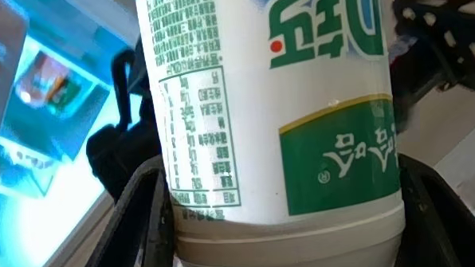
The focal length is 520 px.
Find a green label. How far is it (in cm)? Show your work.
Position in the image: (339, 145)
Edge pixels: (332, 107), (348, 206)
Span in pixels = √((348 − 332)² + (206 − 107)²) = 100 px
Actual span ≈ 1.7 cm
Distance = focal length × actual span / span in pixels = 520 × 1.7 / 100 = 8.8 cm
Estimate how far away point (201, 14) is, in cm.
8.6
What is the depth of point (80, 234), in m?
1.08
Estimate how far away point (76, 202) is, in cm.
109.4
